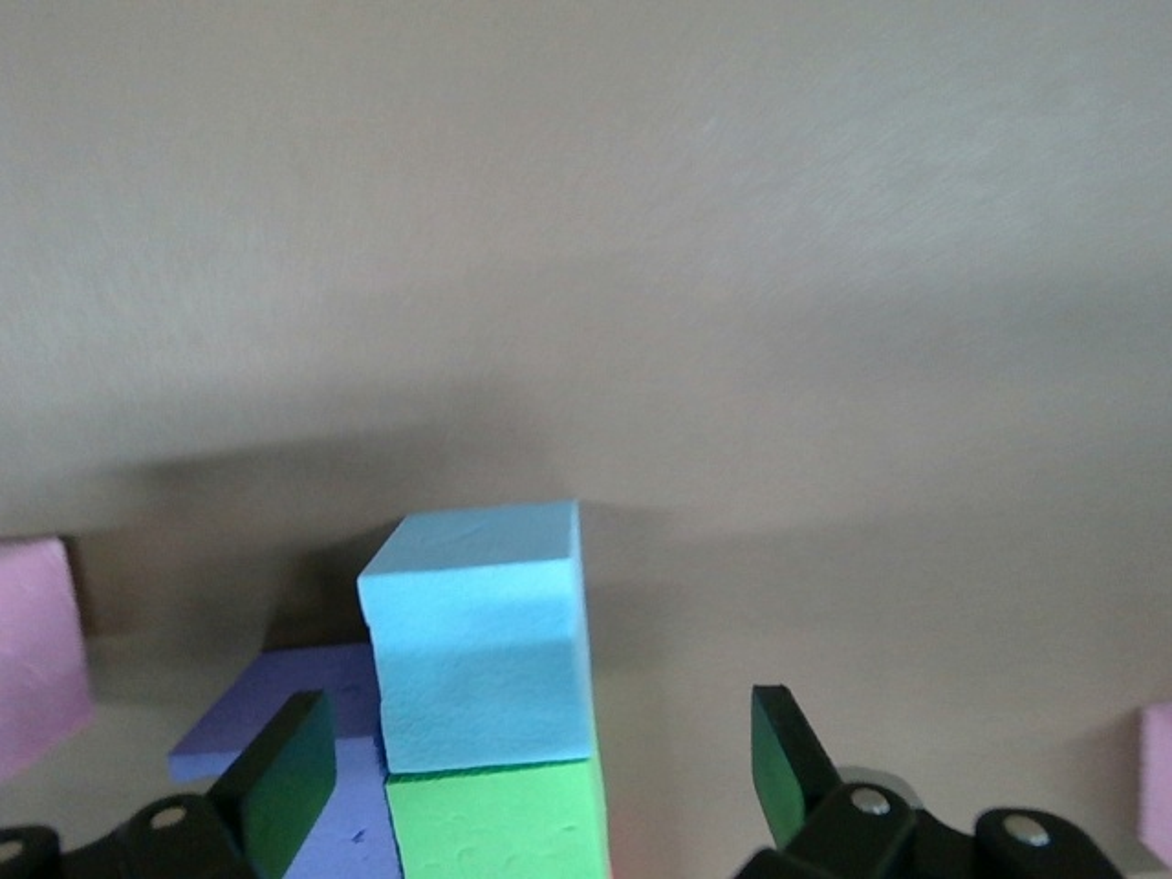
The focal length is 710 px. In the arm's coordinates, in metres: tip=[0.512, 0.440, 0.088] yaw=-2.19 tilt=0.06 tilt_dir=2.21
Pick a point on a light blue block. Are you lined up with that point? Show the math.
Light blue block: at (473, 608)
Going straight down, the gripper lands at: (551, 646)
Offset right in the picture: about -0.020 m
Offset up in the picture: about 0.011 m
Picture right, in the arm's axes = (cos(yaw), sin(yaw)) = (cos(-2.19), sin(-2.19)) = (-0.580, -0.814)
Picture up, in the arm's axes = (-sin(yaw), cos(yaw)) = (0.814, -0.580)
Move = offset right * picture right + offset up * picture up = -0.020 * (-0.580, -0.814) + 0.011 * (0.814, -0.580) = (0.021, 0.010) m
Target = tip + move = (0.512, 0.440) + (0.021, 0.010) = (0.533, 0.450) m
Length of the move = sqrt(0.021^2 + 0.010^2) = 0.023 m
Lined up (within 0.02 m)? 0.023 >= 0.02, so no
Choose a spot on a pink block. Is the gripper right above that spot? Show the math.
Pink block: at (46, 705)
Going straight down, the gripper lands at: (551, 646)
Offset right in the picture: about -0.174 m
Offset up in the picture: about -0.039 m
Picture right, in the arm's axes = (cos(yaw), sin(yaw)) = (cos(-2.19), sin(-2.19)) = (-0.580, -0.814)
Picture up, in the arm's axes = (-sin(yaw), cos(yaw)) = (0.814, -0.580)
Move = offset right * picture right + offset up * picture up = -0.174 * (-0.580, -0.814) + (-0.039) * (0.814, -0.580) = (0.069, 0.164) m
Target = tip + move = (0.512, 0.440) + (0.069, 0.164) = (0.581, 0.604) m
Length of the move = sqrt(0.069^2 + 0.164^2) = 0.178 m
Lined up (within 0.02 m)? 0.178 >= 0.02, so no
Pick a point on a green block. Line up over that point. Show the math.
Green block: at (515, 823)
Going straight down, the gripper lands at: (551, 646)
Offset right in the picture: about -0.011 m
Offset up in the picture: about -0.055 m
Picture right, in the arm's axes = (cos(yaw), sin(yaw)) = (cos(-2.19), sin(-2.19)) = (-0.580, -0.814)
Picture up, in the arm's axes = (-sin(yaw), cos(yaw)) = (0.814, -0.580)
Move = offset right * picture right + offset up * picture up = -0.011 * (-0.580, -0.814) + (-0.055) * (0.814, -0.580) = (-0.038, 0.041) m
Target = tip + move = (0.512, 0.440) + (-0.038, 0.041) = (0.474, 0.481) m
Length of the move = sqrt((-0.038)^2 + 0.041^2) = 0.056 m
Already lined up (within 0.02 m)? 0.056 >= 0.02, so no
